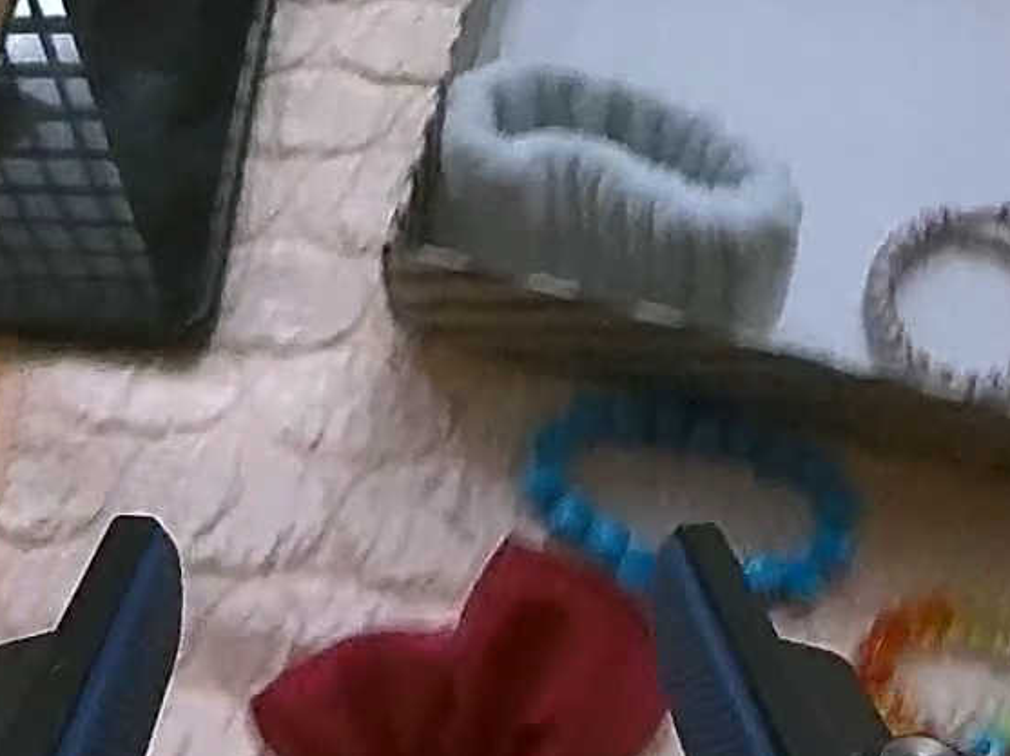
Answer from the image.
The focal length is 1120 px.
Using pixel coordinates with the origin at the top-left corner, does the dark red satin bow have a smaller x value than the dark phone?
No.
If the robot shifts sideways to the camera's left, does it go away from or toward the dark phone?
Toward.
